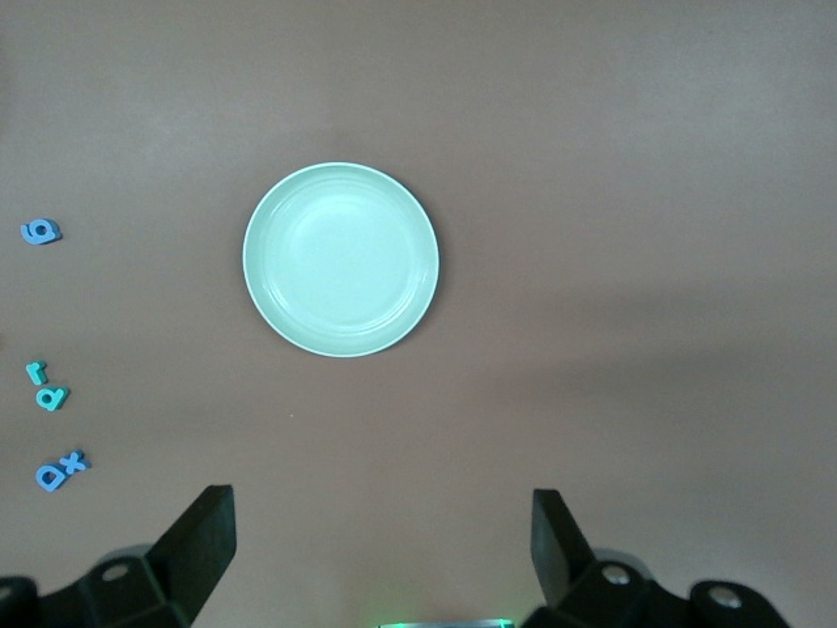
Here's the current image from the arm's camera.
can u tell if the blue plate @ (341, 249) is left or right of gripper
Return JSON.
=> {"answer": "left"}
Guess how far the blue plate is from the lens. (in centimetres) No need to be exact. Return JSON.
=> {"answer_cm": 53}
